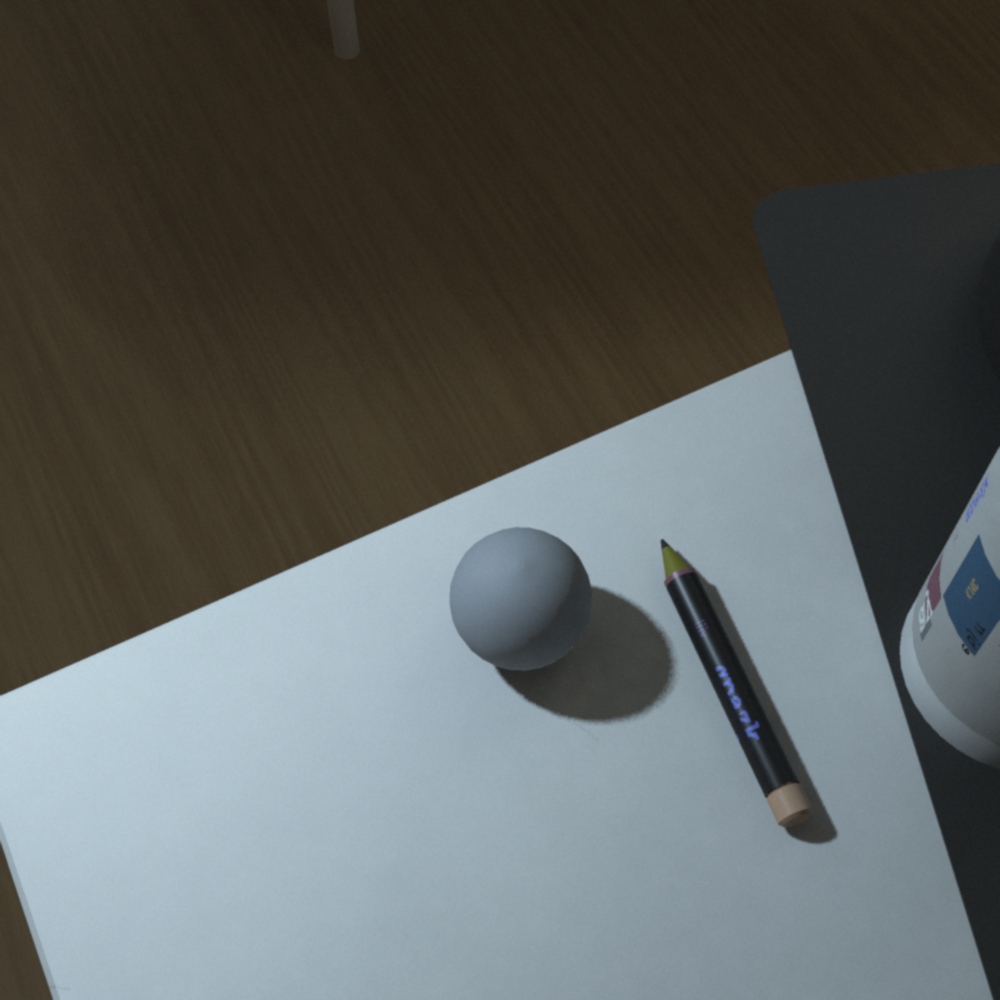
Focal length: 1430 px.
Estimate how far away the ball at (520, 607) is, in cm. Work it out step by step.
Real span ≈ 3.9 cm
Edges: (520, 527), (520, 669)
Apparent span = 669 - 527 = 142 px
Distance = focal length × real span / apparent span = 1430 × 3.9 / 142 = 39.3 cm
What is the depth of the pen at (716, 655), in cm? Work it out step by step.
Real span ≈ 9.1 cm
Edges: (660, 540), (798, 822)
Apparent span = √((798 - 660)² + (822 - 540)²) = 314 px
Distance = focal length × real span / apparent span = 1430 × 9.1 / 314 = 41.4 cm
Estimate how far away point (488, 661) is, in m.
0.394
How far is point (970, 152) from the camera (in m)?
1.504
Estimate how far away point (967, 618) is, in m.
0.354
